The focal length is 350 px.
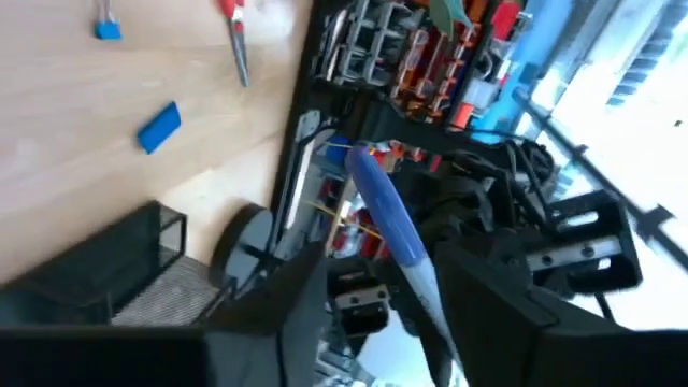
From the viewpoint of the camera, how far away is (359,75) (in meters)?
2.121

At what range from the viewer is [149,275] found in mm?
324

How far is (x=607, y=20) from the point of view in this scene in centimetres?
367.2

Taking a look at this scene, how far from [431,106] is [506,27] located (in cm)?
62.5

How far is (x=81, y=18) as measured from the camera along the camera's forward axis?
0.681 feet

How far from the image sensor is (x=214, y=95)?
36.5cm

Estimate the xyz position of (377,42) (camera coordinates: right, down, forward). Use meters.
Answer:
(0.186, -0.880, 1.995)

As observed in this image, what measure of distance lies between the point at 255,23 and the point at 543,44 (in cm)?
490.5

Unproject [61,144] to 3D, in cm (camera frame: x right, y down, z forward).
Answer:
(-18.7, -3.4, 22.7)

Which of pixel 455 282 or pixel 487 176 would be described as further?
pixel 487 176

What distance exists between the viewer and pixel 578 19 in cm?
406.1

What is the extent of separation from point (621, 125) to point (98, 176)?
13.569ft

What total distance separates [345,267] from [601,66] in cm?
443.8

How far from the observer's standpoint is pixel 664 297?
2056mm

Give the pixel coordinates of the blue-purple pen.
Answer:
[388,215]

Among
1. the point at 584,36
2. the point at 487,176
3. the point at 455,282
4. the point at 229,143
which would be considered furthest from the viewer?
the point at 584,36

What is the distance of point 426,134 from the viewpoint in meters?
0.561

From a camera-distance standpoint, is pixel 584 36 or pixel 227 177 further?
pixel 584 36
